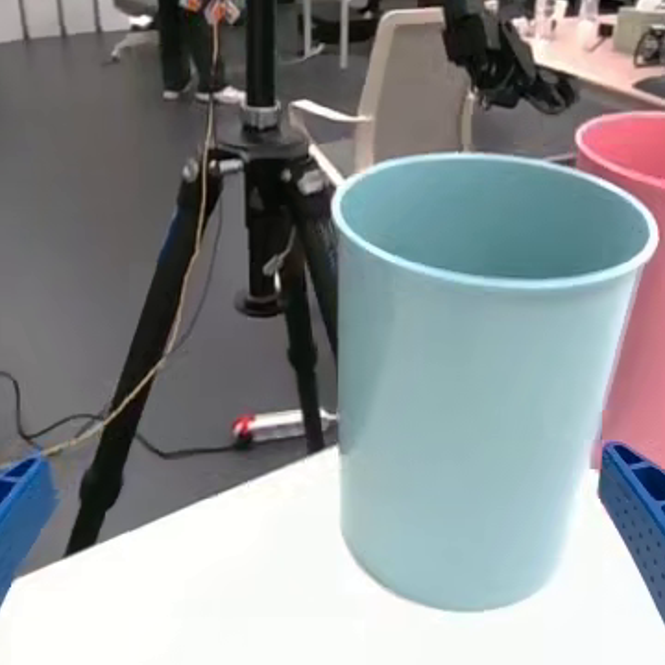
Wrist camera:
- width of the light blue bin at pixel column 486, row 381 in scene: 14 centimeters
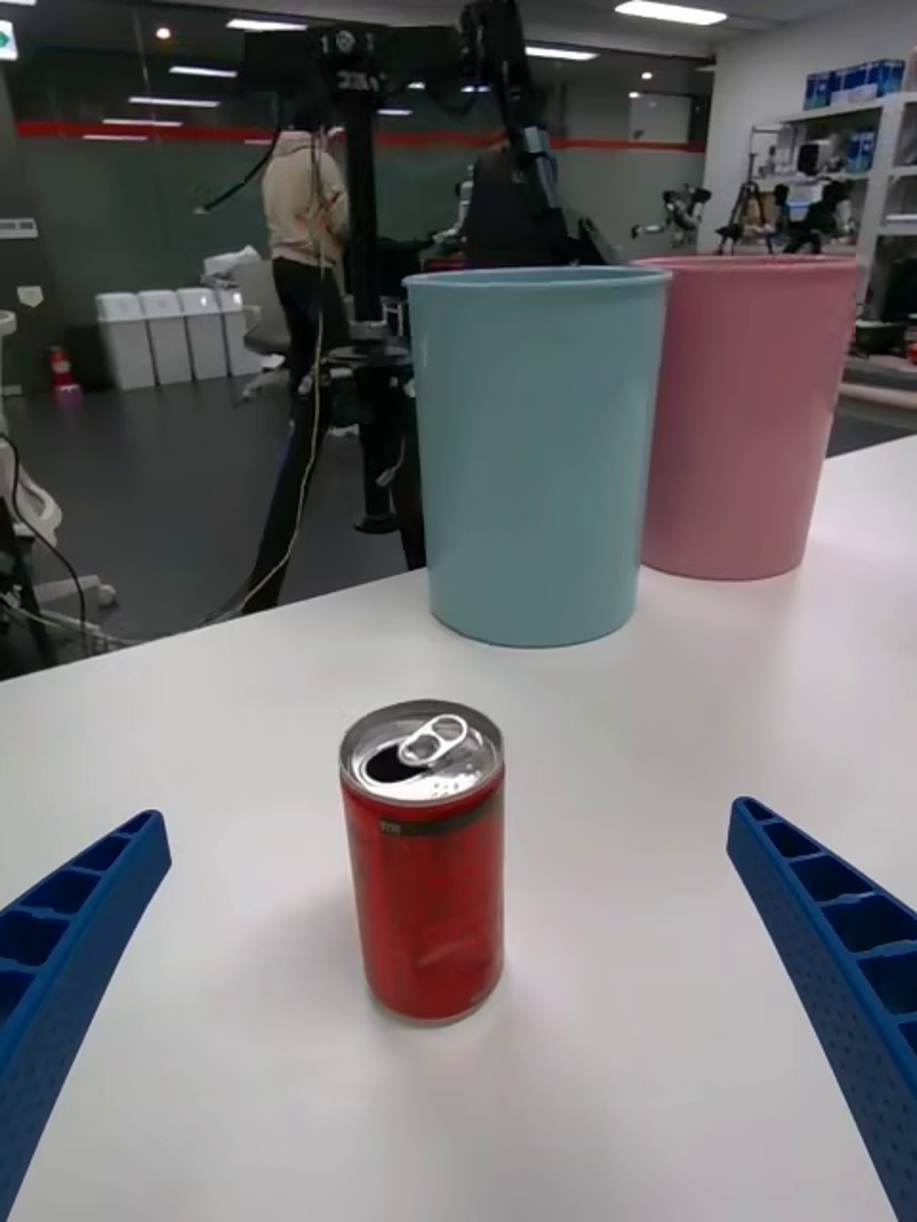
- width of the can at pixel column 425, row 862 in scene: 5 centimeters
